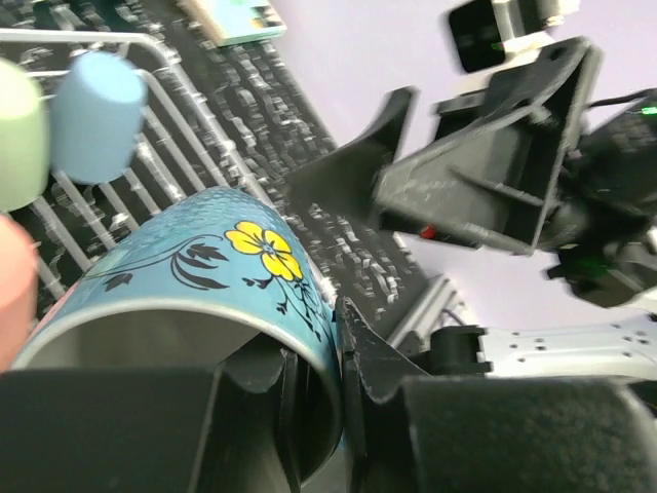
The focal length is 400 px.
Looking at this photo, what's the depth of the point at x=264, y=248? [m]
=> 0.12 m
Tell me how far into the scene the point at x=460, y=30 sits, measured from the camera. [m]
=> 0.25 m
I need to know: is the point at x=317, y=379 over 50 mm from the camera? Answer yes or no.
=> yes
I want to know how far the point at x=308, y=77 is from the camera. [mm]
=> 822 mm
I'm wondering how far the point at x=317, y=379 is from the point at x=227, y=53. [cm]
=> 69 cm
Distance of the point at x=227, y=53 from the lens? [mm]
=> 666 mm
